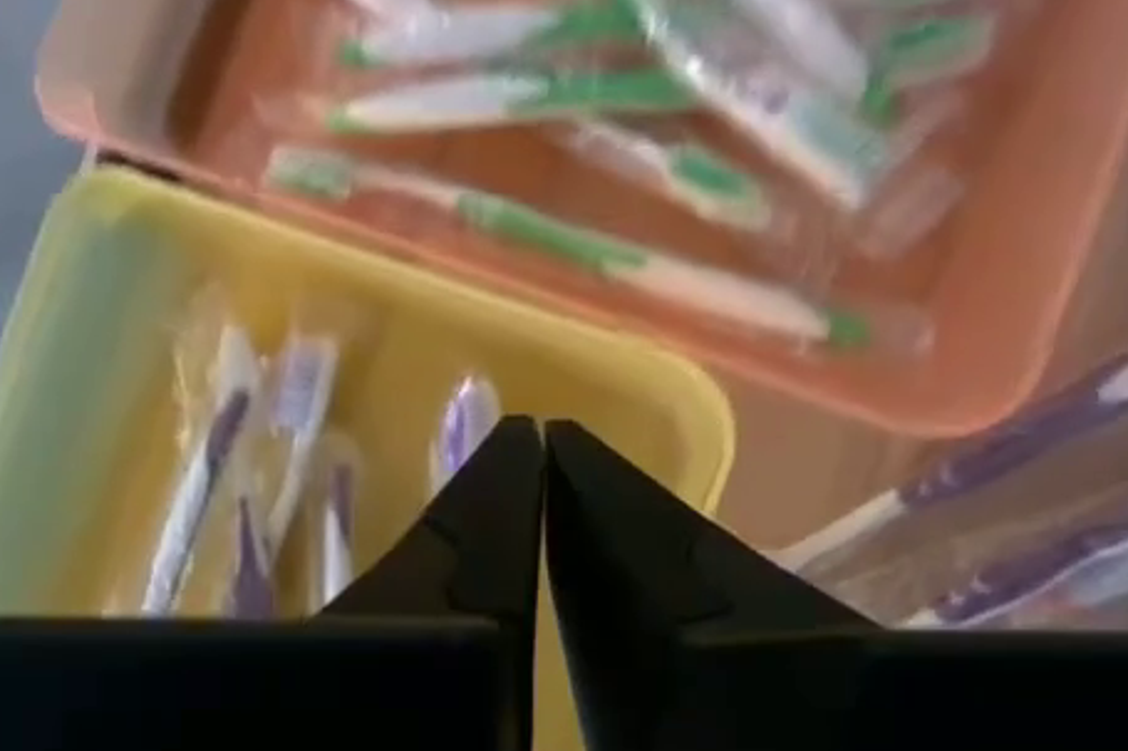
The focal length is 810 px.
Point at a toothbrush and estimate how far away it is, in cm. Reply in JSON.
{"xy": [323, 174], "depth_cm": 24.6}
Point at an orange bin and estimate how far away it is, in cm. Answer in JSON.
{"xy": [179, 40], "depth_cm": 26.5}
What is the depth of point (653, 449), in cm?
22.6
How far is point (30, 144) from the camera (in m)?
1.389
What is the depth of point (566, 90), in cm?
22.7
